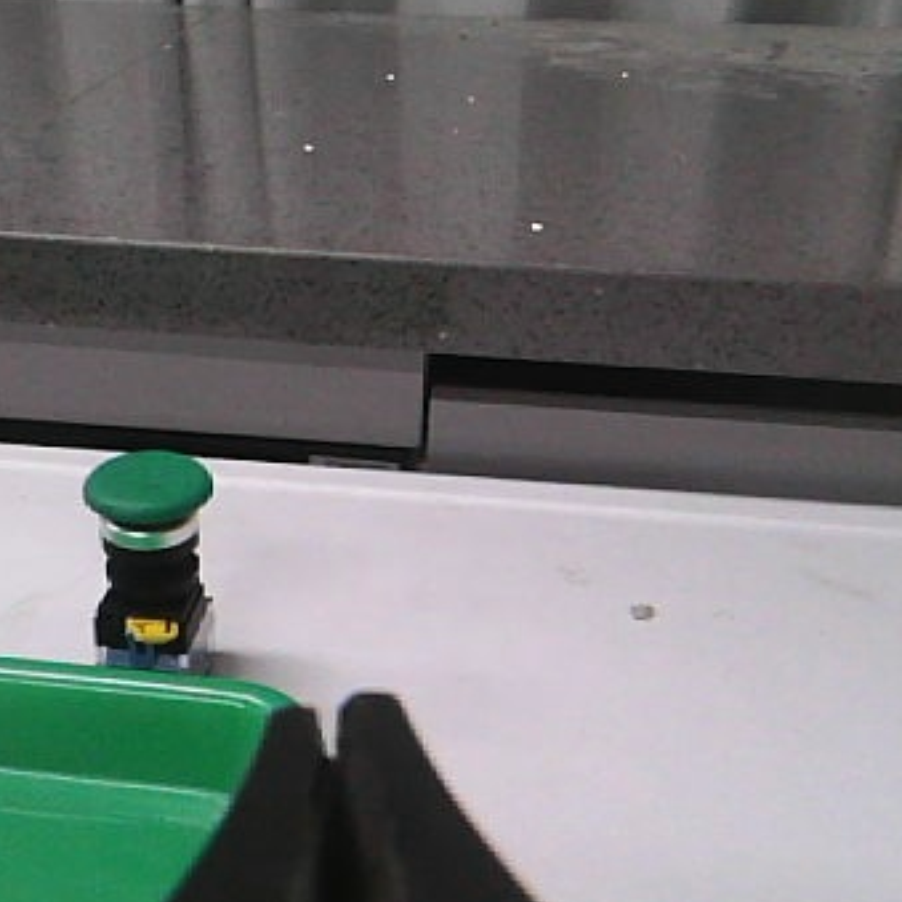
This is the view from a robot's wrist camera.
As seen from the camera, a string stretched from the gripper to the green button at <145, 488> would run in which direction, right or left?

left

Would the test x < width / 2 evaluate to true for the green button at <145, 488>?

yes

